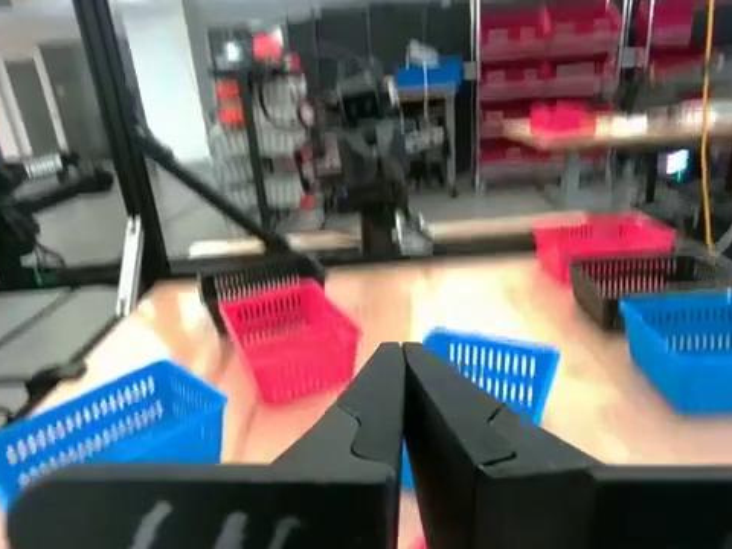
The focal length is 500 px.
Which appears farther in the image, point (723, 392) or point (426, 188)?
point (426, 188)

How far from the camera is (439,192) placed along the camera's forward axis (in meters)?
4.540

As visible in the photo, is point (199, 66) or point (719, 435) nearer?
point (719, 435)

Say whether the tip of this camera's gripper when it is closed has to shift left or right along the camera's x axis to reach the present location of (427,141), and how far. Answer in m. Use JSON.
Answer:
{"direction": "right", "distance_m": 0.064}

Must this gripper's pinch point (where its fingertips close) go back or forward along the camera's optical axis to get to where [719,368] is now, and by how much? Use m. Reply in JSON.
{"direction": "forward", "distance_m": 0.260}

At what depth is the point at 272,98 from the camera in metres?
2.603

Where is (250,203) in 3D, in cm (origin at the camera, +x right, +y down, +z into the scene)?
(-64.7, -39.7, 275.3)

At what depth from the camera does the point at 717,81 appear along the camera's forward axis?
3112mm

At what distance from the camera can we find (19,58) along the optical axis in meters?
3.863

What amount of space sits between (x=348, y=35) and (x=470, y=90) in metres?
1.084

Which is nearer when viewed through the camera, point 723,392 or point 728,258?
point 723,392

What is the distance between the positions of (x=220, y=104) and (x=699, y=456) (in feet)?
8.596

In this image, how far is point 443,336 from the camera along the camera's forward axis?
0.442 meters

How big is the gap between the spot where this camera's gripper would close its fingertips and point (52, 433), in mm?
382

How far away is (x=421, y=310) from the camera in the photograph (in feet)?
2.013

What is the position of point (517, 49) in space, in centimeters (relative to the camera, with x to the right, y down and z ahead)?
(120.2, -178.8, 394.2)

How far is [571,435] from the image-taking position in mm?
389

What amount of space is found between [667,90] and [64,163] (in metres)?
3.204

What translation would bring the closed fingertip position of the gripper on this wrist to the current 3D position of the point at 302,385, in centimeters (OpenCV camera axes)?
(-6.6, 8.2, 34.2)

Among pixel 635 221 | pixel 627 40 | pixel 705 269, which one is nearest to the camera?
pixel 705 269

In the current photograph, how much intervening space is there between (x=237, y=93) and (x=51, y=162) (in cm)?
184.9

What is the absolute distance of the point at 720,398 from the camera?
1.263ft

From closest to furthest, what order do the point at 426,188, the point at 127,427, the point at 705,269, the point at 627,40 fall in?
the point at 127,427
the point at 705,269
the point at 627,40
the point at 426,188

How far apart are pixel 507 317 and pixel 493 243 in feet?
0.691

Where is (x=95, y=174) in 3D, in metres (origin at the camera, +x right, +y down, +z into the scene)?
(-0.527, -0.194, 0.942)

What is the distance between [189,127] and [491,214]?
8.493 ft

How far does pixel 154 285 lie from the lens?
76.2 centimetres
